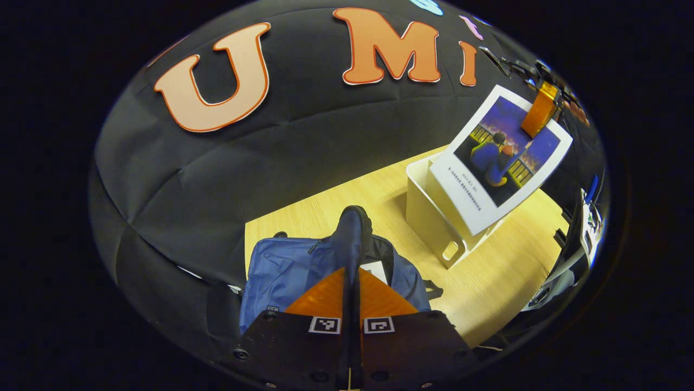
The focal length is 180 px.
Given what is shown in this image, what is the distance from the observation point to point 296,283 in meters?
0.317

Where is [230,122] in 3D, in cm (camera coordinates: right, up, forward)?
(-29.0, 22.5, 32.8)

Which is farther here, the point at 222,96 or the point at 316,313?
the point at 222,96

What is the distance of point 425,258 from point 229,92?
0.681 metres

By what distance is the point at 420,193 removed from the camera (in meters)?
0.358

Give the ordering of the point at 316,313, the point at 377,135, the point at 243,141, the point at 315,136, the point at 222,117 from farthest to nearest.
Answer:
1. the point at 377,135
2. the point at 315,136
3. the point at 243,141
4. the point at 222,117
5. the point at 316,313

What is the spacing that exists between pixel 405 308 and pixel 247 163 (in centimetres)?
52.7

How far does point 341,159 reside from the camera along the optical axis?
0.574 m

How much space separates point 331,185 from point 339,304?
1.959 feet

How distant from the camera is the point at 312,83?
0.326 metres

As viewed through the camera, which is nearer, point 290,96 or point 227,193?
point 290,96

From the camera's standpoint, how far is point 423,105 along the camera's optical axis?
0.491m

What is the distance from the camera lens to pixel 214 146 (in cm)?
35.6

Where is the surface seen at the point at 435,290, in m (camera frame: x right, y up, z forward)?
(0.215, -0.240, 0.315)

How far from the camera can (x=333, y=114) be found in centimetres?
42.5

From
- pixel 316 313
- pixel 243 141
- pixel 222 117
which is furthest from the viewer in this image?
pixel 243 141

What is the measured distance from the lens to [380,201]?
57.6cm

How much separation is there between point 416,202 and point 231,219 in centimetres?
63.4

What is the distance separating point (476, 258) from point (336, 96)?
24.33 inches

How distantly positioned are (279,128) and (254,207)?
34.6 cm

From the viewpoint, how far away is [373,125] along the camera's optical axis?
50.3 cm

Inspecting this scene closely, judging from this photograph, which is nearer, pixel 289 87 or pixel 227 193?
pixel 289 87

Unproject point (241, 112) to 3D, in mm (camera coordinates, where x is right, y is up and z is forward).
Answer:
(-252, 247, 319)
